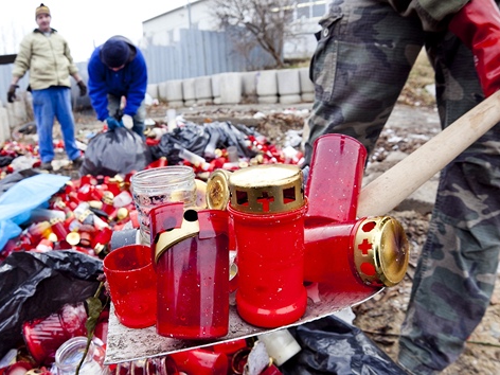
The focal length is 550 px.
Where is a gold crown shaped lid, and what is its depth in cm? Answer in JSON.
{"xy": [266, 189], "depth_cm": 56.6}
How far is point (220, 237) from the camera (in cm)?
58.8
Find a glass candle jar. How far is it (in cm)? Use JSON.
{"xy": [160, 192], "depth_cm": 73.5}
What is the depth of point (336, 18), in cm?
87.0
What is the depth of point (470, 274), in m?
0.868
